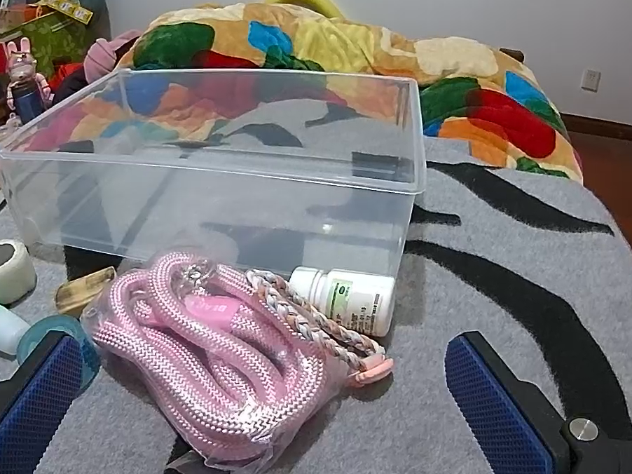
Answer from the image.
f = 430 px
If this image were mirrored left-to-right, would the white pill bottle near (347,298) then be to the right or left of the white gauze roll?
Answer:
left
If the arm must stay on the far side of the white pill bottle near (347,298) from the white gauze roll, which side of the white pill bottle near (347,298) should it be on, right or left?
Answer:
right
If I push the tan block near (84,288) from its right side, will it move away from the centre or toward the centre of the photo?
Answer:
away from the centre
Would cropping away the left half of this picture keep the tan block near (84,288) in view?
Answer:
no
